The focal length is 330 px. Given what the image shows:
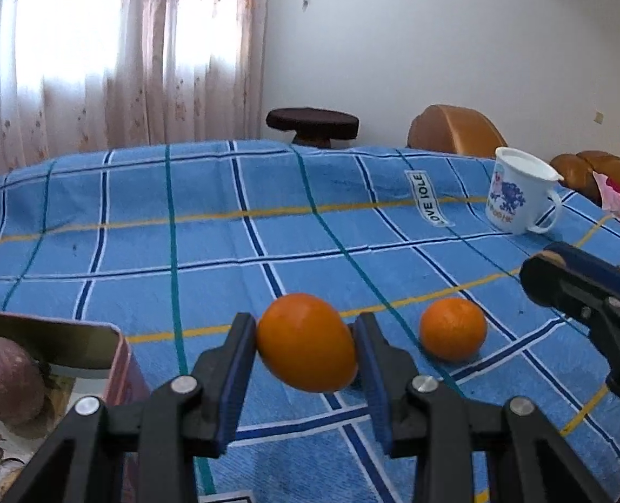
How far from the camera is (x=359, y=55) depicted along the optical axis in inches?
82.85

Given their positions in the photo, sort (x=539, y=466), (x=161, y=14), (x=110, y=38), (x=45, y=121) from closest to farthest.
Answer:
(x=539, y=466) → (x=45, y=121) → (x=110, y=38) → (x=161, y=14)

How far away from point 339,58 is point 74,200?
235.2 cm

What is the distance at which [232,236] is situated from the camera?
0.31m

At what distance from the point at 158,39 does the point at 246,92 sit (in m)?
1.03

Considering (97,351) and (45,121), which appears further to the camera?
(45,121)

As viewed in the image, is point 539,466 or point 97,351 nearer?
point 539,466

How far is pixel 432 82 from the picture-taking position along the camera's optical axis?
82.16 inches

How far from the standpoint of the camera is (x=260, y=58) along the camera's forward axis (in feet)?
6.71

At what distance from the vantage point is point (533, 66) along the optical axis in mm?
1801

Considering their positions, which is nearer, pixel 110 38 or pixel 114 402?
pixel 114 402

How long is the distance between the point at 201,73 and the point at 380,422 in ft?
6.31

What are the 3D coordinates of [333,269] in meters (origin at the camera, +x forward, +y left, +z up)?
(0.286, -0.020, -0.015)

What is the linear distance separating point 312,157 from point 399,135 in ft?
7.21

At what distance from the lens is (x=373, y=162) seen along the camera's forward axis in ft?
1.33

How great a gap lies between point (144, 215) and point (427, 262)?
292 millimetres

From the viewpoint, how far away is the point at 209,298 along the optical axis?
237 millimetres

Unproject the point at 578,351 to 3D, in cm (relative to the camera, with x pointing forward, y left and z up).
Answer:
(20.0, -22.5, -8.6)

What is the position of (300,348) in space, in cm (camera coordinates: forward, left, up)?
(10.7, 0.3, -3.3)

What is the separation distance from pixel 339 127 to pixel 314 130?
0.509 feet

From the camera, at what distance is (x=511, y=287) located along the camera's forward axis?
274mm

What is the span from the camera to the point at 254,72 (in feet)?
6.86

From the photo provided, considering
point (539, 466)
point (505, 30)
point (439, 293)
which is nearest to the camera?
point (539, 466)
